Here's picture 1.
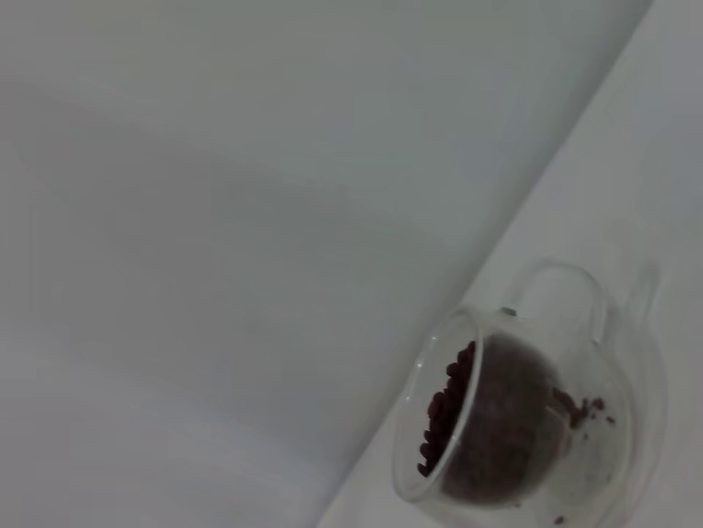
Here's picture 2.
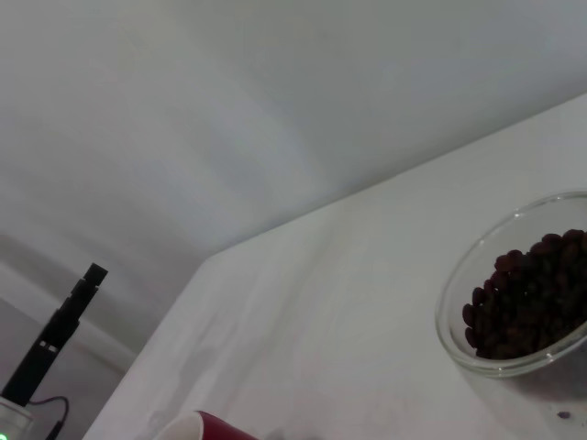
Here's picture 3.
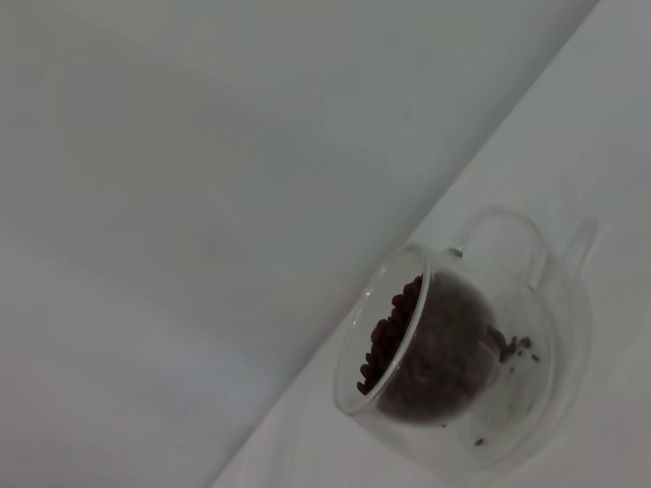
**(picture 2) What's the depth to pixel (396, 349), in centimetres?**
About 35.8 cm.

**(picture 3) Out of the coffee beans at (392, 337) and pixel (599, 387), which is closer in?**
Pixel (599, 387).

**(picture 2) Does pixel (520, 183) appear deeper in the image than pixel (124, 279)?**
Nope.

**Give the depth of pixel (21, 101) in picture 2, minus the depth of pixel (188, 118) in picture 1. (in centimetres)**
24.9 cm.

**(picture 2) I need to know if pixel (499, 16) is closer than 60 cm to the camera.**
Yep.

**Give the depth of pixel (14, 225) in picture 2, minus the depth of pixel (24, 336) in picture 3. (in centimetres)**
43.0 cm.

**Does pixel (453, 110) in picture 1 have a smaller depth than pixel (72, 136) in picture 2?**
Yep.

